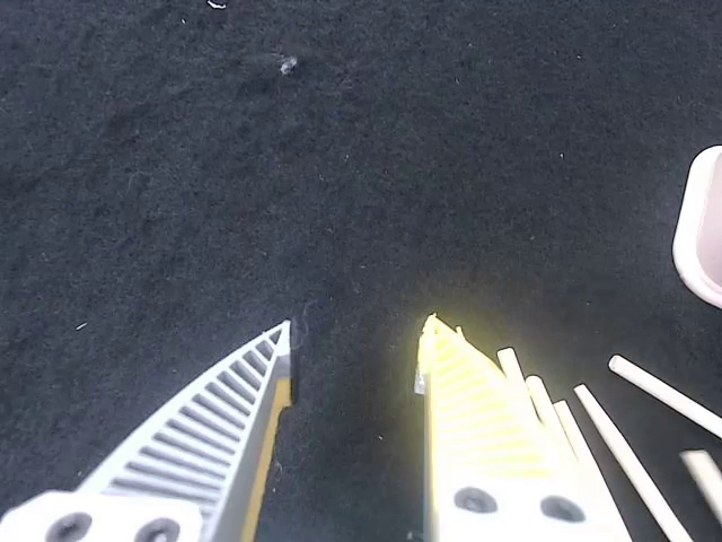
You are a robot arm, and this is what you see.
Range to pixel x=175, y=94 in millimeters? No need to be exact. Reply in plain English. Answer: 193mm or so.
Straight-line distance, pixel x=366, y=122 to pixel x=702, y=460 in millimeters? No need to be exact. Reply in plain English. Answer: ~167mm
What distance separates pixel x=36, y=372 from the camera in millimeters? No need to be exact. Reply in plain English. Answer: Looks like 155mm.
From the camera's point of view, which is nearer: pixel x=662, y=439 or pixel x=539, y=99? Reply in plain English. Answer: Pixel x=662, y=439 is nearer the lens.
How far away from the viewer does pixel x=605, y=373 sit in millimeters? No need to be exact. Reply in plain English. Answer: That's 178mm.
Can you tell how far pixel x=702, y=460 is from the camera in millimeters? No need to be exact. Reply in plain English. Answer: About 172mm from the camera.
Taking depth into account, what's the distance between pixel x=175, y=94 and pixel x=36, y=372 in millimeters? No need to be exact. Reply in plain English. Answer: That's roughly 107mm.
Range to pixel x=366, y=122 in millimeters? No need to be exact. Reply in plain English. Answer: I'd estimate 200mm.
